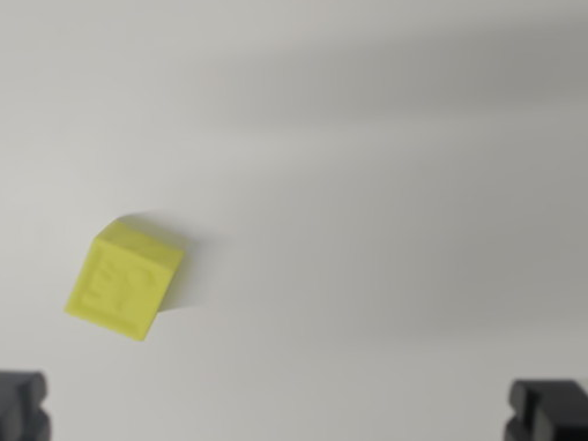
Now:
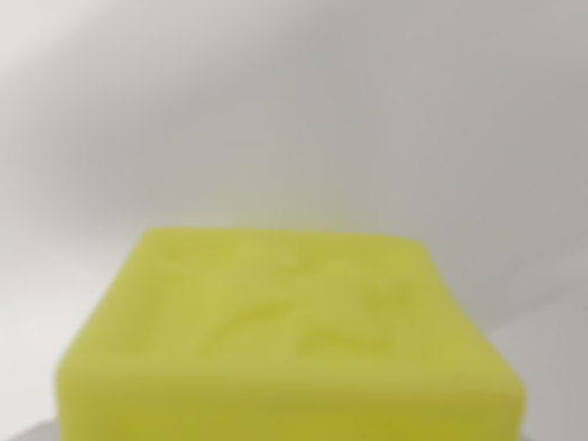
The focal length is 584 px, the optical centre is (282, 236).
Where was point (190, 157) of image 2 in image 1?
[125, 208]
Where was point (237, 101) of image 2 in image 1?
[146, 198]
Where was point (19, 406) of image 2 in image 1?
[30, 267]
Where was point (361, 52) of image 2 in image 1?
[188, 199]
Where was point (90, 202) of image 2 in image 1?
[88, 209]
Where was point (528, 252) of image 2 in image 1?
[220, 278]
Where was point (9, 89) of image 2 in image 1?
[79, 168]
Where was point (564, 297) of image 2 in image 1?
[227, 297]
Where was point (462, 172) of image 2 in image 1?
[207, 245]
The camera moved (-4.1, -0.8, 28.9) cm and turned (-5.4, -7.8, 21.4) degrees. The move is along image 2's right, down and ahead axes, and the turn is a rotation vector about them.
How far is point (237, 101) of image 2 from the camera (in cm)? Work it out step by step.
Match in image 1: (146, 198)
Lens distortion: small
Corrected for the turn = (146, 198) rotated by (5.4, 7.8, -21.4) degrees = (211, 182)
Disparity in y = 182 - 101 = 81 px
Pixels from centre = 182 - 236 = -54 px
Depth = (focal length * move down - pixels from centre * move ahead) / disparity = (584 * (-0.8) - (-54) * 28.9) / 81 = (-467.2 - (-1560.6)) / 81 = 1093.4 / 81 = 13.5 cm
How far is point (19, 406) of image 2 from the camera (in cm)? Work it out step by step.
Match in image 1: (30, 267)
Lens distortion: small
Corrected for the turn = (30, 267) rotated by (5.4, 7.8, -21.4) degrees = (136, 284)
Disparity in y = 284 - 406 = -122 px
Pixels from centre = 284 - 236 = 48 px
Depth = (focal length * move down - pixels from centre * move ahead) / disparity = (584 * (-0.8) - 48 * 28.9) / (-122) = (-467.2 - 1387.2) / (-122) = -1854.4 / (-122) = 15.2 cm
